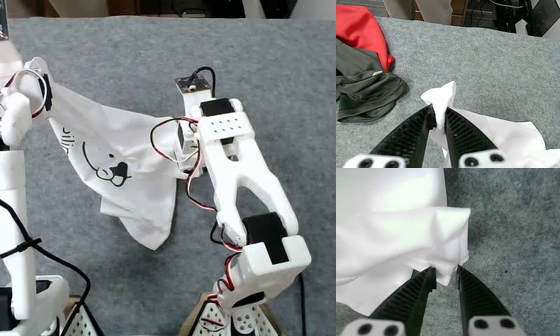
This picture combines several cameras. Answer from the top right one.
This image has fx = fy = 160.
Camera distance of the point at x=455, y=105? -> Around 32.8cm
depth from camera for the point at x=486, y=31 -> Around 42.4cm
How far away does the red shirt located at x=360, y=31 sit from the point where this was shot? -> Around 36.5cm
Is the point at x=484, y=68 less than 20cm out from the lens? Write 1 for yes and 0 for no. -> 0
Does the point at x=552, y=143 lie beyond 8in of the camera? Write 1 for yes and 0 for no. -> 1
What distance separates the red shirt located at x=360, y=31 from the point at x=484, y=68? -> Around 29.5cm
